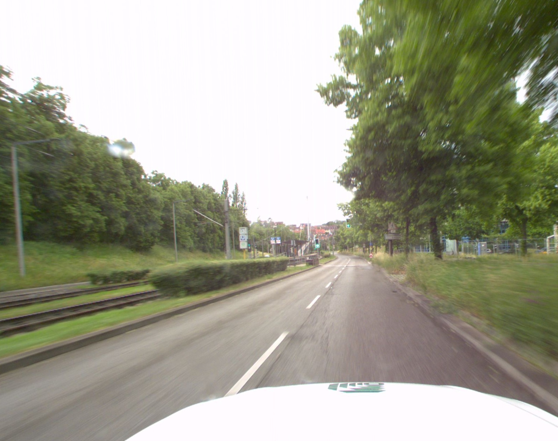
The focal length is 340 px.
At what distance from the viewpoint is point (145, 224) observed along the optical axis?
56.5m

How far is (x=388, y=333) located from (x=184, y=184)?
80.7m

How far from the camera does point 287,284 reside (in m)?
18.0

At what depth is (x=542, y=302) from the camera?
12.6 feet

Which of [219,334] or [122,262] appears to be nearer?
[219,334]

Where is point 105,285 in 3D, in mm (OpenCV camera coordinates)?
(-10723, 4261, 24667)

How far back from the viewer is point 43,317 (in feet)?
39.1

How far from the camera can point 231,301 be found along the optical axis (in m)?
11.9

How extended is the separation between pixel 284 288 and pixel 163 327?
8421mm

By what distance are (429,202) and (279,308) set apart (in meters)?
6.68

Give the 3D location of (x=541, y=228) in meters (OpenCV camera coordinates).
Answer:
(42.62, 1.02, 48.53)

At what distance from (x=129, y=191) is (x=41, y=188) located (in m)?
13.4

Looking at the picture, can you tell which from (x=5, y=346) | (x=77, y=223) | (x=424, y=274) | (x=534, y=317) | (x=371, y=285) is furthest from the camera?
(x=77, y=223)

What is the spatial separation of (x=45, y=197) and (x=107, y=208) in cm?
942

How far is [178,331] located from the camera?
7426mm

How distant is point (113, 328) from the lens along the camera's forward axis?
7.36 metres

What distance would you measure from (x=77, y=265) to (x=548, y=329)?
137 feet

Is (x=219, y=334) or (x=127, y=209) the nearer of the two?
(x=219, y=334)

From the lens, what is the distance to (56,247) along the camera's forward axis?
40796 millimetres

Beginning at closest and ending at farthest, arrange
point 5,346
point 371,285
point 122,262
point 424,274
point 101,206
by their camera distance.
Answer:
point 5,346
point 424,274
point 371,285
point 122,262
point 101,206

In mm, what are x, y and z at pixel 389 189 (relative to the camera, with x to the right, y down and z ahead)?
(4646, -1306, 13861)

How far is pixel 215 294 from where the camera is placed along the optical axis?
13.1m
